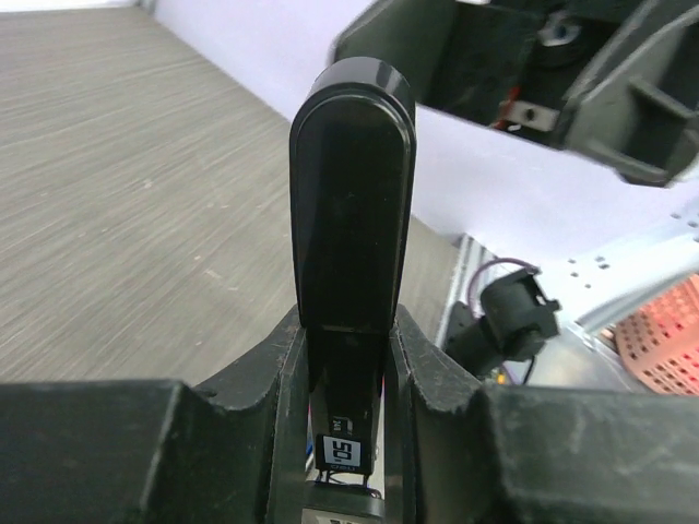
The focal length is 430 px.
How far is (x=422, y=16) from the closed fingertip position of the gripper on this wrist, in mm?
126

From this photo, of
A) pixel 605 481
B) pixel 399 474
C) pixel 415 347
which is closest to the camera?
pixel 605 481

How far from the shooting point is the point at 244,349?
41.5 centimetres

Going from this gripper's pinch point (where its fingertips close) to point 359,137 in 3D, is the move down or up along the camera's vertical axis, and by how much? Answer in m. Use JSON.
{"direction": "up", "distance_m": 0.043}

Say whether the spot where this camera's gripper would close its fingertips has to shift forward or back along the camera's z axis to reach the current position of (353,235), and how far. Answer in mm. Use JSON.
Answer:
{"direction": "back", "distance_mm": 50}

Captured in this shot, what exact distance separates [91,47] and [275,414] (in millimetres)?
714

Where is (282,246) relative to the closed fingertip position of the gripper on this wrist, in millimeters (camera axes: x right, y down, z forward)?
(-82, -39, 387)

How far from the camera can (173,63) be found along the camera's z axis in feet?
2.223

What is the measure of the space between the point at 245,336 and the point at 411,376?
363mm

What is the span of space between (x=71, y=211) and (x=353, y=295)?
414mm

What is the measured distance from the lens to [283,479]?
0.079 m

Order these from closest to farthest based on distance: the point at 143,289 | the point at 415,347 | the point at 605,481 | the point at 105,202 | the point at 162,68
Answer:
the point at 605,481
the point at 415,347
the point at 143,289
the point at 105,202
the point at 162,68

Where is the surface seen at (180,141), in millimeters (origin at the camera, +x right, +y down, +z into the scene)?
(-224, -162, 565)

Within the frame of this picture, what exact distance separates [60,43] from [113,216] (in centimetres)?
31.8

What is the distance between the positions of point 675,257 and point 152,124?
0.625 metres

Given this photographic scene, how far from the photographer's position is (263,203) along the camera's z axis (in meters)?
0.571

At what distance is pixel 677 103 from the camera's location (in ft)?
0.490

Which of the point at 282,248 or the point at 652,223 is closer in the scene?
the point at 282,248

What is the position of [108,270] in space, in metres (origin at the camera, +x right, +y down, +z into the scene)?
(-0.223, 0.006, 0.395)

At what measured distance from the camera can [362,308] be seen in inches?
4.39

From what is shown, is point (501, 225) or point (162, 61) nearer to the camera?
point (162, 61)

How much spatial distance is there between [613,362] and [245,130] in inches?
30.15

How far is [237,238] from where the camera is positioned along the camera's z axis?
50.6cm

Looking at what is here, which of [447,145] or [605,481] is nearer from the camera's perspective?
[605,481]

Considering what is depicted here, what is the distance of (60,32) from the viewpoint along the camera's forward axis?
22.99 inches

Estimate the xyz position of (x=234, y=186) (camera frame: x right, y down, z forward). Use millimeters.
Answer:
(-151, -102, 562)

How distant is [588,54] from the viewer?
18.5 centimetres
